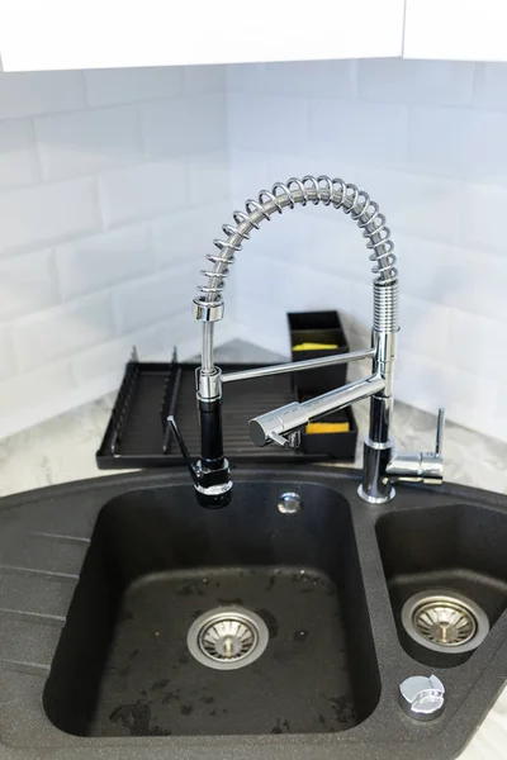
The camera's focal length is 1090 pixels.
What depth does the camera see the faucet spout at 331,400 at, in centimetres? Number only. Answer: 134.8
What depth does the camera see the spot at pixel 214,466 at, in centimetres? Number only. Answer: 137.1
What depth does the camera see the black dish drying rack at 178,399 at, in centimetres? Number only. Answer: 168.1
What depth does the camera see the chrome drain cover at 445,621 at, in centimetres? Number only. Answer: 144.8
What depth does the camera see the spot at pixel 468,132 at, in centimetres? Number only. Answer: 147.7
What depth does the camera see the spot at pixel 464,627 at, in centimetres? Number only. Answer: 143.8
